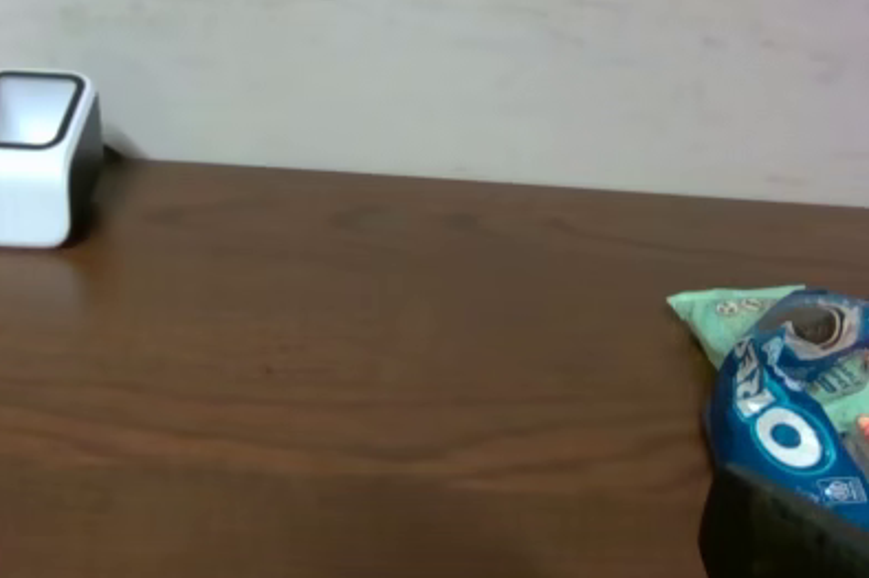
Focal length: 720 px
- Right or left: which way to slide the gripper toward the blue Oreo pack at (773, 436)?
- Right for the blue Oreo pack at (773, 436).
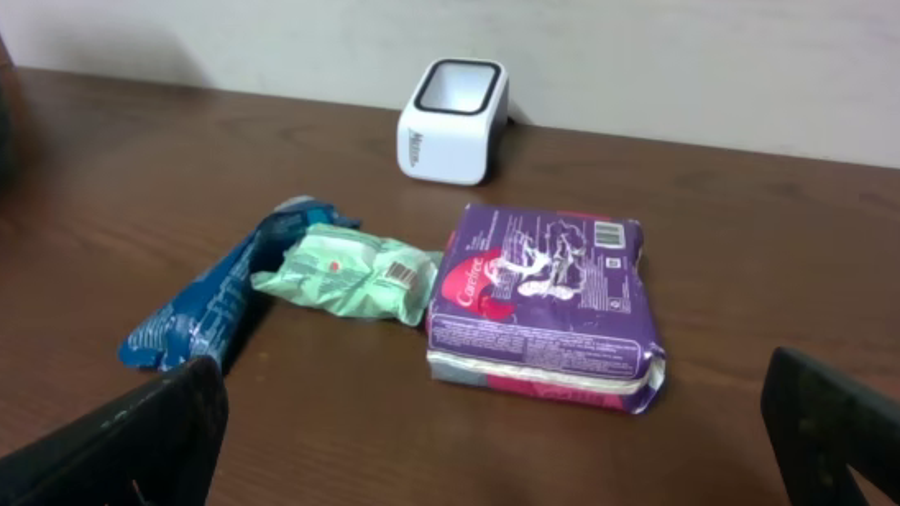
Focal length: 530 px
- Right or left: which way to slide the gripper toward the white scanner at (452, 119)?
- Left for the white scanner at (452, 119).
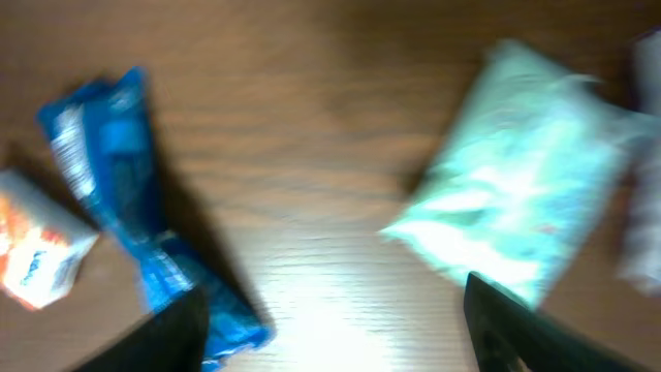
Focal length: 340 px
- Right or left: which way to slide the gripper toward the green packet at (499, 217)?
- Right for the green packet at (499, 217).
